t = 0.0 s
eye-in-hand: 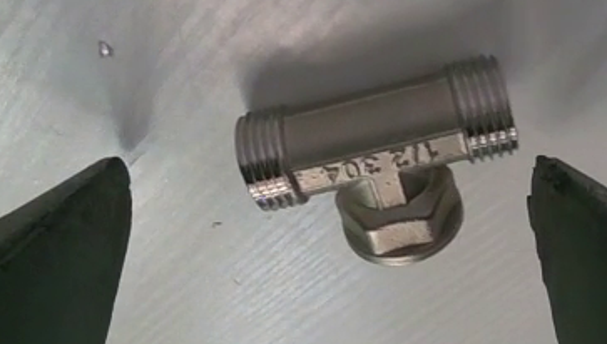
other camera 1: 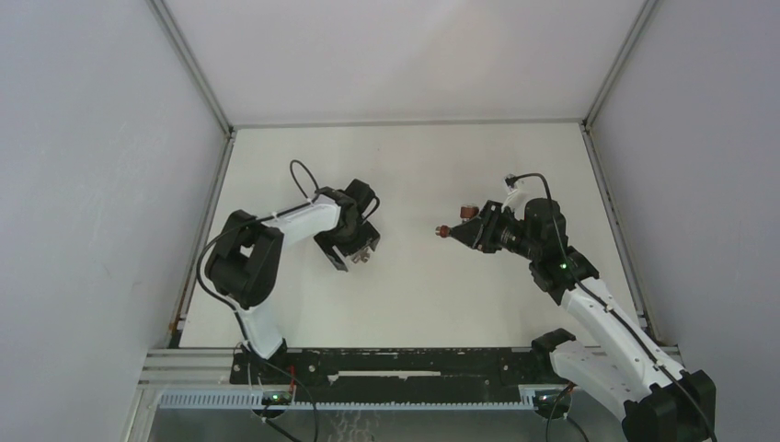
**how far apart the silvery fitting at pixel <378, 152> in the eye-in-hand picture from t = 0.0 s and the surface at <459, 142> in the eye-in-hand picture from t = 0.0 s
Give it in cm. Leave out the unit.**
1.5

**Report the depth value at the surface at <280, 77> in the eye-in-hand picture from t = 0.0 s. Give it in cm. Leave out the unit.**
14.1

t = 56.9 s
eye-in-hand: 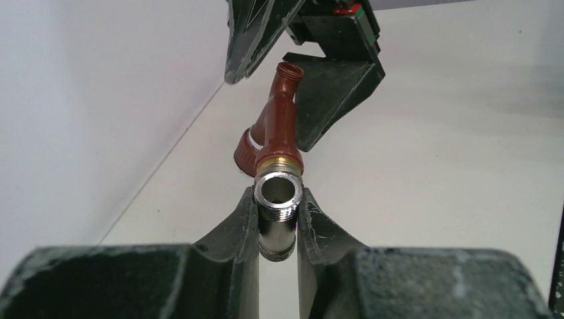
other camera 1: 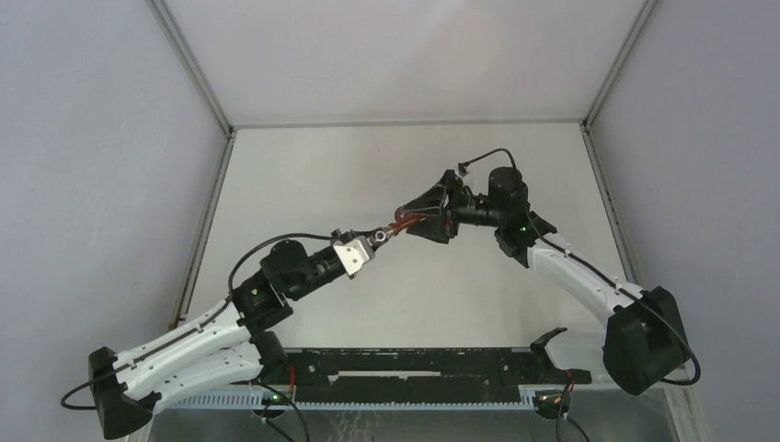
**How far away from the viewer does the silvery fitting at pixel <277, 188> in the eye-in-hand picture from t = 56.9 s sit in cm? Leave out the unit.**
13.8

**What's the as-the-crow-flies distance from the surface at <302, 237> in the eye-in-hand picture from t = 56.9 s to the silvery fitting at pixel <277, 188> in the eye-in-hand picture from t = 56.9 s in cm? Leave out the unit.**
5.2

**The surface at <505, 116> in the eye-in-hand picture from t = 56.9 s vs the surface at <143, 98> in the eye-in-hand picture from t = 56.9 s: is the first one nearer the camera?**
Yes

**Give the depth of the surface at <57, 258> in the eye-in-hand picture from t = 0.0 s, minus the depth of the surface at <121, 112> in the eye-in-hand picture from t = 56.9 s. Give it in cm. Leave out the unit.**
-51.0

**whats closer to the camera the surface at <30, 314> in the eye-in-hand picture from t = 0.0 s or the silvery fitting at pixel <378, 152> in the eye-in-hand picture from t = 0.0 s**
surface at <30, 314> in the eye-in-hand picture from t = 0.0 s

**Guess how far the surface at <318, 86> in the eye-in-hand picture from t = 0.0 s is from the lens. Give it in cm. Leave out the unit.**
14.3

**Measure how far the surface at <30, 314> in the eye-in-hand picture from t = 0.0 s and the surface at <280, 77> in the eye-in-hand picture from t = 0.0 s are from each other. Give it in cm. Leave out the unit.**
6.2

